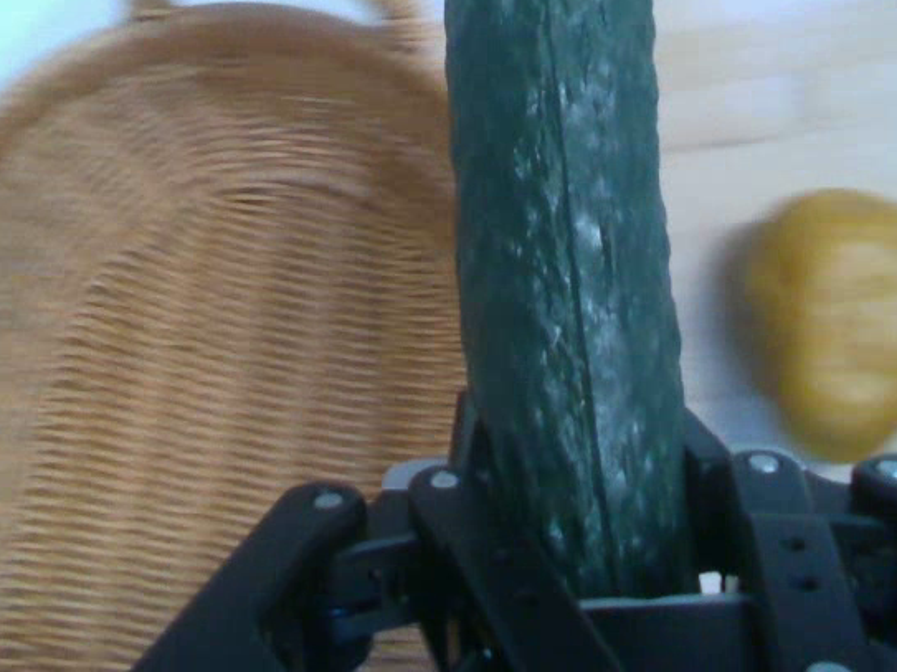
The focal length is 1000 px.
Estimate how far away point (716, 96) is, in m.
0.379
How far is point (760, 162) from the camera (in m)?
0.373
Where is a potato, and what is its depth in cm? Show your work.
Position in the image: (833, 322)
Edge pixels: (827, 190), (827, 458)
Size in pixels = 458 - 190 = 268 px
True size ≈ 9.1 cm
Depth = focal length · true size / size in pixels = 1000 · 9.1 / 268 = 34.0 cm
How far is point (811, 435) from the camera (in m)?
0.334
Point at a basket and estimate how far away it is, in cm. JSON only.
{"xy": [149, 426], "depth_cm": 39.4}
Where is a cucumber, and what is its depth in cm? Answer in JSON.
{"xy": [564, 260], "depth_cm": 14.1}
